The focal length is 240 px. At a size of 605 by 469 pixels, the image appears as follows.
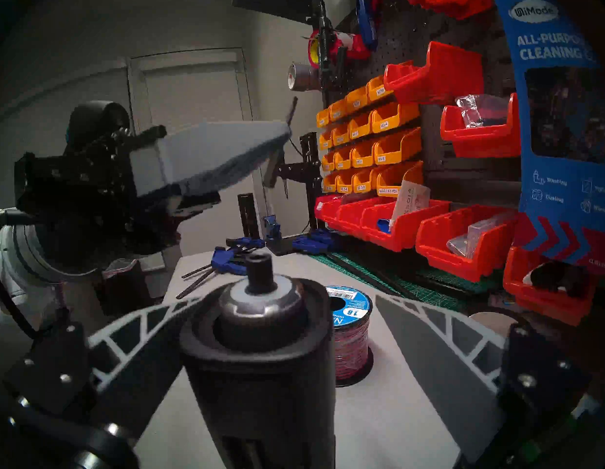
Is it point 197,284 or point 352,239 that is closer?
point 197,284

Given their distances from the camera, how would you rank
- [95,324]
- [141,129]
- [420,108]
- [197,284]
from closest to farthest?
[420,108] → [197,284] → [95,324] → [141,129]

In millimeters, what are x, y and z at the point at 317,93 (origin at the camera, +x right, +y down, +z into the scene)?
(74, -667, 1073)

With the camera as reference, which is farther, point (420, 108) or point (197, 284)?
point (197, 284)

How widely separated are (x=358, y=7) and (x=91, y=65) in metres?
2.620

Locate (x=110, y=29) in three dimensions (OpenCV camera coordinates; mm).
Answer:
(-1815, -1956, 1590)

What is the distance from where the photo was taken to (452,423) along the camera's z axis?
0.060 metres

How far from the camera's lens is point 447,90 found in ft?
1.067

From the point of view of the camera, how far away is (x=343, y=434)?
0.211 meters

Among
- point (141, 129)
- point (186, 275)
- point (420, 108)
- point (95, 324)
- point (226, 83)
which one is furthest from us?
point (226, 83)

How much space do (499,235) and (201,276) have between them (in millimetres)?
642

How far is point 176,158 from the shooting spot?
0.428ft

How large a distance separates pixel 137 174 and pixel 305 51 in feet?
4.326

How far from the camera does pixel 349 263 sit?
2.053ft

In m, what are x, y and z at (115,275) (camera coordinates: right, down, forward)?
(-1.489, 0.326, 1.692)

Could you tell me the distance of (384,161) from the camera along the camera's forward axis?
54.8 centimetres

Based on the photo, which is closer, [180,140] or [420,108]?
[180,140]

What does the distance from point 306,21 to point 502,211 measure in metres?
0.976

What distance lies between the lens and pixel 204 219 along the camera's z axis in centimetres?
230.1

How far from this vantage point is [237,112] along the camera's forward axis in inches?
88.26

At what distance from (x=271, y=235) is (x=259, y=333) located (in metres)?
0.835

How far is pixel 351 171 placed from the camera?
2.381 ft

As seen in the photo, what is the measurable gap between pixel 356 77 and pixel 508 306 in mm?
717
